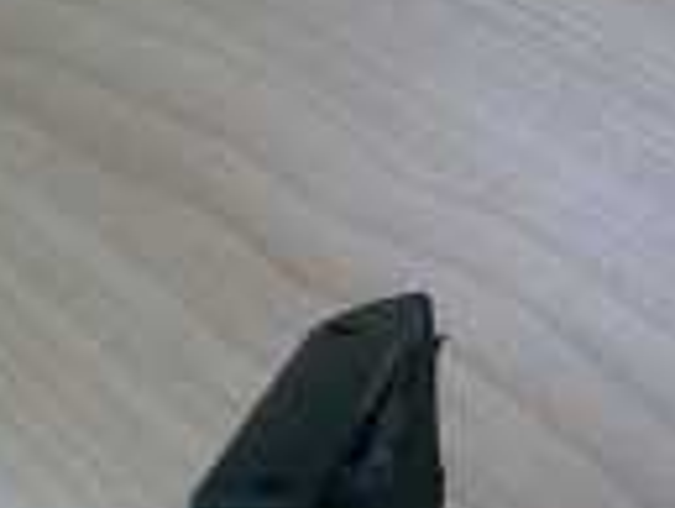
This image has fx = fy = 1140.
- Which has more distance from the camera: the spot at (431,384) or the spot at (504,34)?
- The spot at (504,34).
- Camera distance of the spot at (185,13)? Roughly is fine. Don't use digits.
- Ten inches.
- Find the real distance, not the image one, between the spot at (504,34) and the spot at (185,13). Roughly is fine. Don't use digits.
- Three inches.
